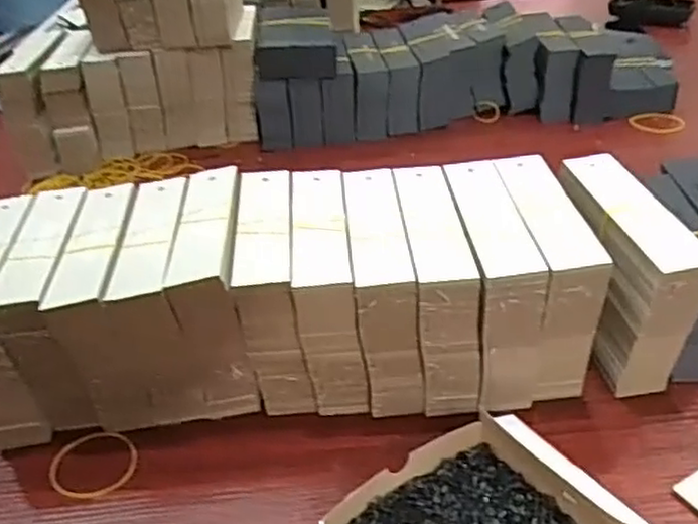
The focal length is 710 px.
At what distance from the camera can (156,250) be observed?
405 millimetres

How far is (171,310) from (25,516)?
136 mm

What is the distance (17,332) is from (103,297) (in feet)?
0.19

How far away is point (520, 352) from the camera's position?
0.40 metres

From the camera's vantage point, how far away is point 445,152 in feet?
2.34

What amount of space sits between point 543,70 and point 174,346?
0.51m

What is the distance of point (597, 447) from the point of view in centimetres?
40.3

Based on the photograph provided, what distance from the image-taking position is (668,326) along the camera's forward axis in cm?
39.2

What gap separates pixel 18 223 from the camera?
44.8cm

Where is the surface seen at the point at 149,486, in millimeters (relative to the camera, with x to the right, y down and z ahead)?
(-115, 129, 405)

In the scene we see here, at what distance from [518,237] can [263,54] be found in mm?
401

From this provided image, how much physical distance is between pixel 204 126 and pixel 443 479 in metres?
0.50

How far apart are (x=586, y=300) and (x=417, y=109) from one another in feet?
1.32

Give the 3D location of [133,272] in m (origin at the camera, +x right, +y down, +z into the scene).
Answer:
(-0.119, 0.006, 0.390)

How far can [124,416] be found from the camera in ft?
1.42

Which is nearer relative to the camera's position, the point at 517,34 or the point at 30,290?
the point at 30,290

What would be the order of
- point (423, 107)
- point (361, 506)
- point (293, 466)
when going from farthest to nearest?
point (423, 107) → point (293, 466) → point (361, 506)

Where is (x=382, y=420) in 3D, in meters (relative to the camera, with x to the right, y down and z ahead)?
(0.020, 0.097, 0.433)

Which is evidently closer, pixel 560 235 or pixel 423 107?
pixel 560 235

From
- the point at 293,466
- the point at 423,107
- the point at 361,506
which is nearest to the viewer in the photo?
the point at 361,506

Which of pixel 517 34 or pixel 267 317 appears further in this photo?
pixel 517 34

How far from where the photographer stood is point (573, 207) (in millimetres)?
414

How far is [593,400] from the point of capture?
0.43m
